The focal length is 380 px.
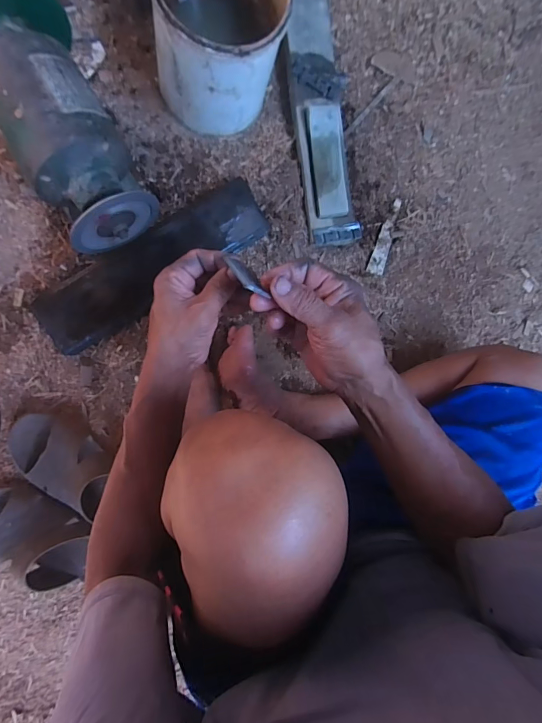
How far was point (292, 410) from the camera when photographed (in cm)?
60.7

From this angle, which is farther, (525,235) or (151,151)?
(525,235)

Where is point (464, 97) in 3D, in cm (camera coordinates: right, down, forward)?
(37.1, -50.5, 75.5)

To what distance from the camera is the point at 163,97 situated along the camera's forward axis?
0.636m

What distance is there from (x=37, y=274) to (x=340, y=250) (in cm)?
49.8

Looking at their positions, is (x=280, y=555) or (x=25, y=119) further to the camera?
(x=25, y=119)

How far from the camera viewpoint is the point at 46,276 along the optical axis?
59.8 cm

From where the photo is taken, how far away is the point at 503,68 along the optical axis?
2.541ft

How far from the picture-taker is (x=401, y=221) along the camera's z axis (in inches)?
27.60

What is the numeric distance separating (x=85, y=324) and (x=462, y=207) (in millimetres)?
699

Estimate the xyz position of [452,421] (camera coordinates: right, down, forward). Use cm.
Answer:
(24.1, 8.1, 51.2)

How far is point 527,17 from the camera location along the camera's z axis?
788 mm

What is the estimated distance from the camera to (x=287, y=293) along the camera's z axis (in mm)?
316

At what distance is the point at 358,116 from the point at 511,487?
0.652 metres

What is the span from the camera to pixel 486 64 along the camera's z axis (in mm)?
770

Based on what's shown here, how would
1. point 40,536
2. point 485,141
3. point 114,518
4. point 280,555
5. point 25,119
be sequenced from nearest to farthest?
point 280,555 < point 114,518 < point 25,119 < point 40,536 < point 485,141

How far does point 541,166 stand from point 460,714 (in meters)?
0.911

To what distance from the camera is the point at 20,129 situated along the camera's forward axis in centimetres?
44.3

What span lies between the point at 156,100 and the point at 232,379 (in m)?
0.474

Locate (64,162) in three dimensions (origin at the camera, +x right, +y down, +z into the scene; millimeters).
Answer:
(-241, -231, 453)

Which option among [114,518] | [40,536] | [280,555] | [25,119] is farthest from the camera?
[40,536]

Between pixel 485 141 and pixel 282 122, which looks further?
pixel 485 141

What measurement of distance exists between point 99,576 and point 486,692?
0.322 metres
